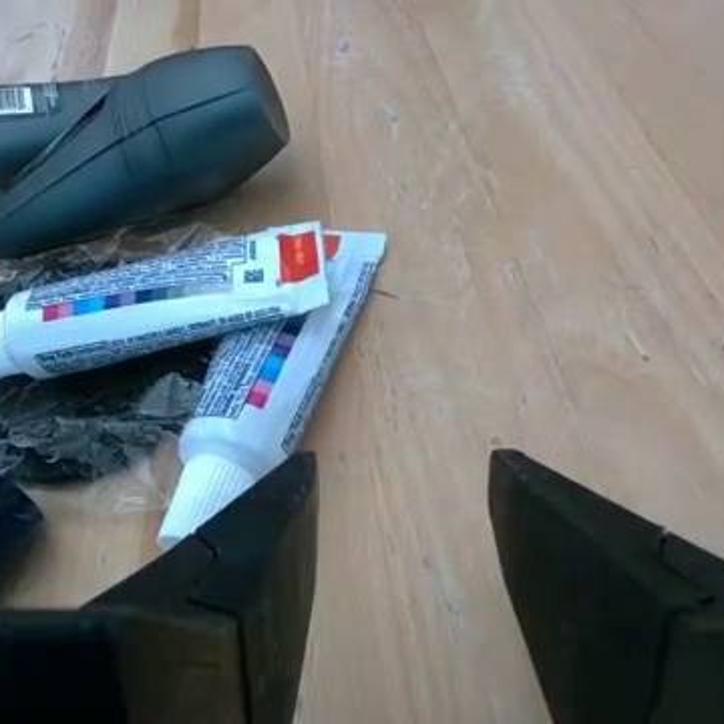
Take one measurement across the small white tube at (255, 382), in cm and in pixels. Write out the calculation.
Real size ≈ 2.7 cm
Edges: (211, 362), (313, 410)
Size in pixels = √((313 − 211)² + (410 − 362)²) = 113 px
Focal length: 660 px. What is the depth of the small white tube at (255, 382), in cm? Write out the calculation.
Distance from the camera = focal length × real size ÷ size in pixels = 660 × 2.7 ÷ 113 = 15.8 cm
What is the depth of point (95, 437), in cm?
16.7
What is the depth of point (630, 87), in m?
0.199
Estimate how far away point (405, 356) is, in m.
0.163
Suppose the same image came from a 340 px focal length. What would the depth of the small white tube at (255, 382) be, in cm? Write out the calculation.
Distance from the camera = focal length × real size ÷ size in pixels = 340 × 2.7 ÷ 113 = 8.1 cm
